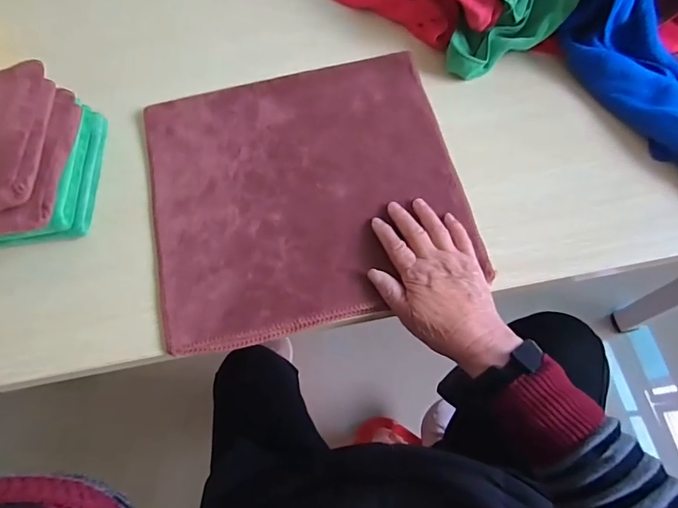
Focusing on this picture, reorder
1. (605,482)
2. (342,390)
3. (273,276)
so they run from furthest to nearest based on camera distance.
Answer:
(342,390)
(273,276)
(605,482)

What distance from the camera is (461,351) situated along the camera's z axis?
0.37 meters

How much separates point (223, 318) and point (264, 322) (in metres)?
0.04

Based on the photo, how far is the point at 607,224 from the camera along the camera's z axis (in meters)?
0.45

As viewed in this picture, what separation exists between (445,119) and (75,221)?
1.389 feet

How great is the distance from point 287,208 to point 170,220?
127mm

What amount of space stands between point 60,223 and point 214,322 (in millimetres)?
190

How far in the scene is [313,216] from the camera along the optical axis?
1.506 ft

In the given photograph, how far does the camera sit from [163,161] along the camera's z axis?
506mm

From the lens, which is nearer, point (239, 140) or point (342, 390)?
point (239, 140)

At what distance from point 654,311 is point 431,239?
94.8cm

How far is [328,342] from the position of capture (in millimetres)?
1187

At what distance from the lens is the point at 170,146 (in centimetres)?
51.5

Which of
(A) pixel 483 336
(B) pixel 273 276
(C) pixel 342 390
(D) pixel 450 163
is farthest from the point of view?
(C) pixel 342 390

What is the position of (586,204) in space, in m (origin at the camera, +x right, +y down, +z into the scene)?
(0.259, -0.051, 0.457)

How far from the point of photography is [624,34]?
0.50m

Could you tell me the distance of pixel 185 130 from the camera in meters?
0.52

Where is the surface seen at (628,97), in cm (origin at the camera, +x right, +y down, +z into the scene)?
(31.6, -17.1, 47.8)

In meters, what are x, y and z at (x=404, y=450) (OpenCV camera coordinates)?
(0.076, 0.227, 0.505)

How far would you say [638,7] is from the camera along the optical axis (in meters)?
0.48

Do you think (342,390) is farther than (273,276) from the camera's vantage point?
Yes

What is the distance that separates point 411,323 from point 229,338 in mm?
172

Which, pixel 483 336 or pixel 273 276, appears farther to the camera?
pixel 273 276
